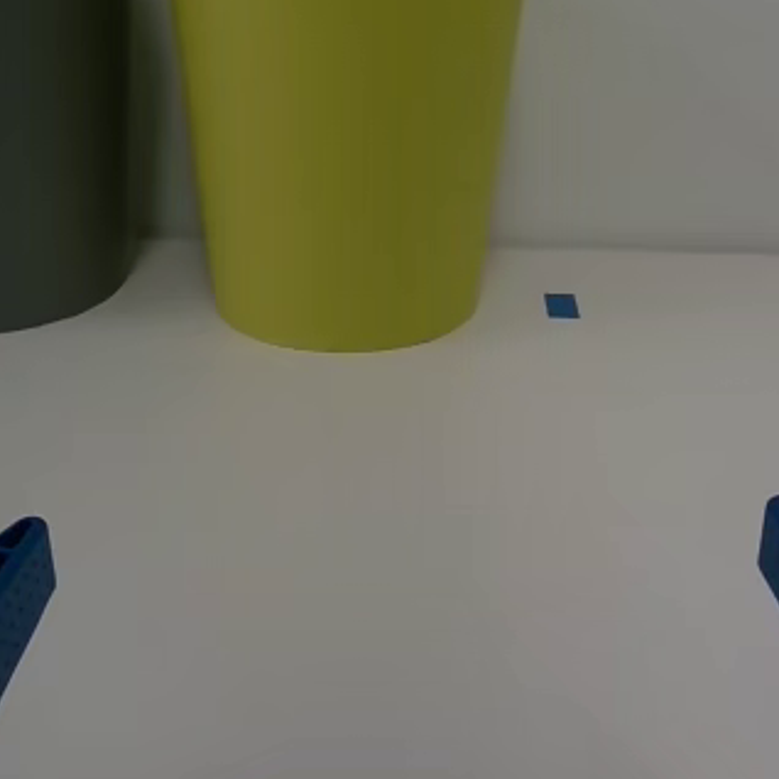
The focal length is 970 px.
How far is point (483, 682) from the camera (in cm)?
29.7
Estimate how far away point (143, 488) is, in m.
0.391
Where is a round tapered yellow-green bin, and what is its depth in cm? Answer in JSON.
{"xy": [344, 104], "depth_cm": 45.4}
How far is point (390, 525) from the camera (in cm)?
37.2
